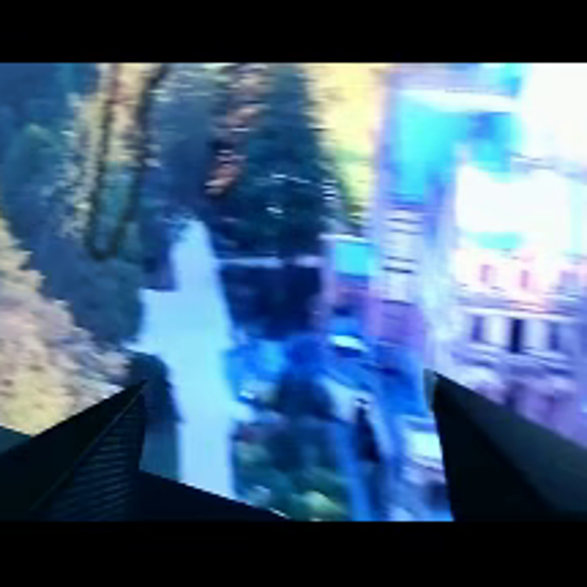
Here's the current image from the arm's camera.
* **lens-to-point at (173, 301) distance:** 0.365m.
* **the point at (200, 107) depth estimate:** 0.362m.
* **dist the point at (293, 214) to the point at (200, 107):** 0.079m.
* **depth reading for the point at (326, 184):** 0.350m.
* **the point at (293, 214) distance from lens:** 0.353m.
